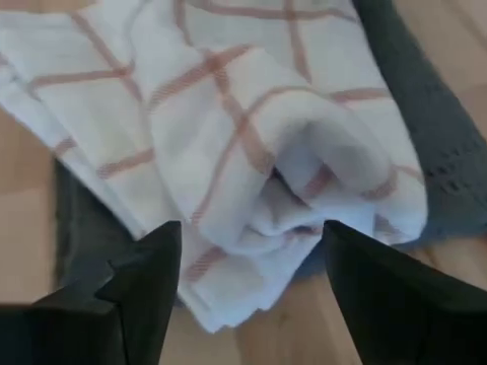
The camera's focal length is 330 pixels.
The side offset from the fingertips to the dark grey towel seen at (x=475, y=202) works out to 4 inches right.
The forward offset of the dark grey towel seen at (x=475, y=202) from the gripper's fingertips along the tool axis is 2 inches.
